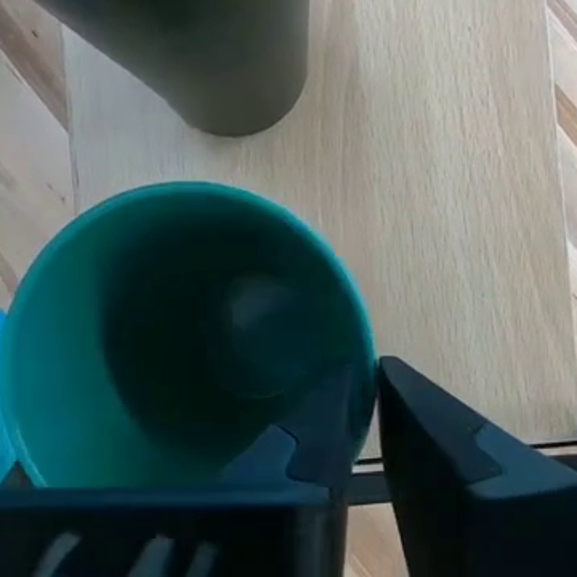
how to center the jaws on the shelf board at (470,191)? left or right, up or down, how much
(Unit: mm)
50 millimetres right, then 19 millimetres up
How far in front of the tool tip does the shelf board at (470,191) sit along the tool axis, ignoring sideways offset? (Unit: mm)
Approximately 114 millimetres
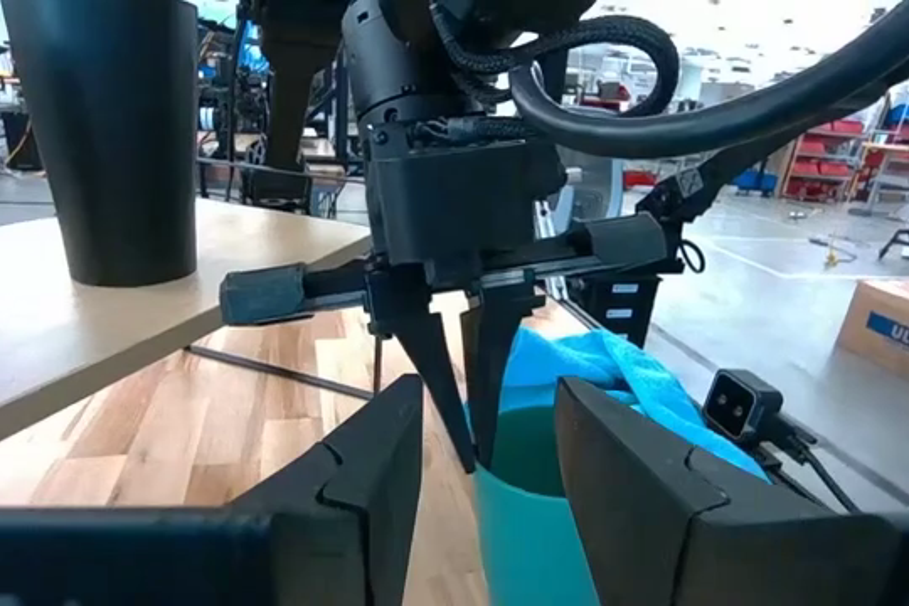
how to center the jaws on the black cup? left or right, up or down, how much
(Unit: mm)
157 millimetres left, then 45 millimetres up
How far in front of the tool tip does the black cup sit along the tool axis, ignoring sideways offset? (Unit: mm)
Approximately 144 millimetres
